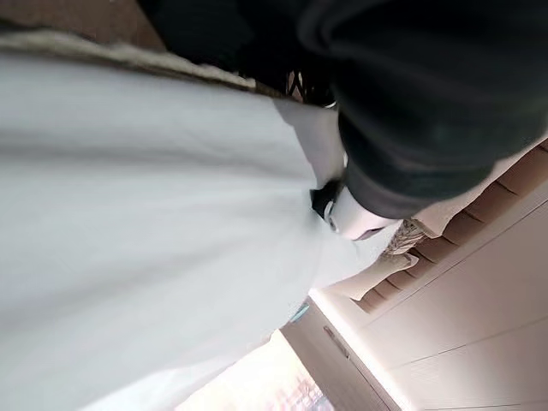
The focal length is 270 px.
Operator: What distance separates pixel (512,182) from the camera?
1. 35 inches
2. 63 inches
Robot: 1
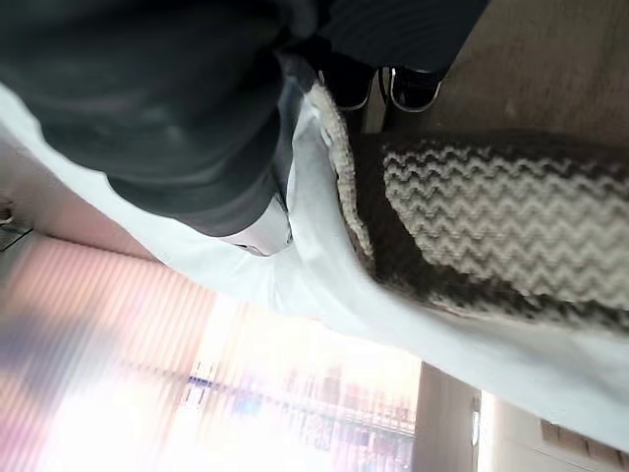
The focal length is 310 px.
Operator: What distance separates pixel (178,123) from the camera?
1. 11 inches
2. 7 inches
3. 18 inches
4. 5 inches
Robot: 4
